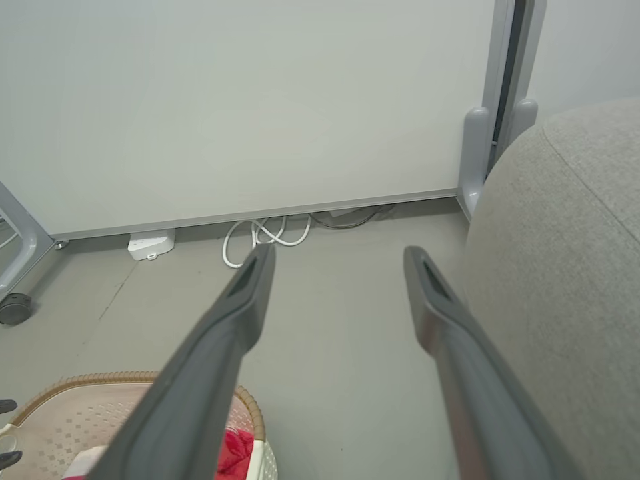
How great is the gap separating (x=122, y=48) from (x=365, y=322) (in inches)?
22.26

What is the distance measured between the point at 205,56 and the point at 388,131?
31.1cm

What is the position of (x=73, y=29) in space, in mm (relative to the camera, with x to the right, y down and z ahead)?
(-361, -307, 476)

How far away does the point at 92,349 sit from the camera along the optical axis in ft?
1.97

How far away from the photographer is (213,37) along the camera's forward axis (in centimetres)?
47.5

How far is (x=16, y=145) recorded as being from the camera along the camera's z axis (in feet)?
2.00

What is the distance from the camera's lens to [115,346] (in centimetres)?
59.8

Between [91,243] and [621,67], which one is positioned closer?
[621,67]

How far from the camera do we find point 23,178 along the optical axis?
0.66 m

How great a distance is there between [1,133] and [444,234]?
854mm

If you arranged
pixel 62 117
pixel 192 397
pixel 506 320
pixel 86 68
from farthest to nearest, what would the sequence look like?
pixel 62 117 → pixel 86 68 → pixel 506 320 → pixel 192 397

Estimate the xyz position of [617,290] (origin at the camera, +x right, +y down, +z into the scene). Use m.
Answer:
(0.161, 0.027, 0.161)

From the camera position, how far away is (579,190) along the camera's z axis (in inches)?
8.20

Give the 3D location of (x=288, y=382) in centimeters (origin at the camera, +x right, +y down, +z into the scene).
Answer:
(-4.7, 21.3, 49.0)

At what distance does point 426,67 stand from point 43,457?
2.328ft

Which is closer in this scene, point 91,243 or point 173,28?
point 173,28

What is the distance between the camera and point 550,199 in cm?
22.7

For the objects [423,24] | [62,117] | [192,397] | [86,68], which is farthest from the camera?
[62,117]

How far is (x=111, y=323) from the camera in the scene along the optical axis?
2.101 feet

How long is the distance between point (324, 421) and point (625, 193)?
41.9cm

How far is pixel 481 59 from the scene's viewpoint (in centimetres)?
47.3

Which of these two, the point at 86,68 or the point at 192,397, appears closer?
the point at 192,397

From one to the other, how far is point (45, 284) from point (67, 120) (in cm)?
40.9
